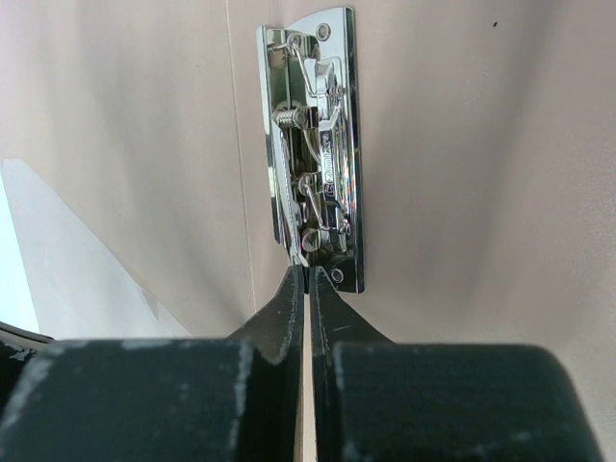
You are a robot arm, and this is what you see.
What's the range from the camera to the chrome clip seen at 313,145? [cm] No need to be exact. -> Around 14 cm.
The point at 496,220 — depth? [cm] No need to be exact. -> About 11 cm from the camera.
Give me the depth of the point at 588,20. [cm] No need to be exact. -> The point at 588,20 sits about 9 cm away.
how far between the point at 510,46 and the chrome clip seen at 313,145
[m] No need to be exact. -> That's roughly 0.07 m.
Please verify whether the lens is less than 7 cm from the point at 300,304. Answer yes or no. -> No.
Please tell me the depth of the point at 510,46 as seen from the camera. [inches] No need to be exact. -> 4 in from the camera.
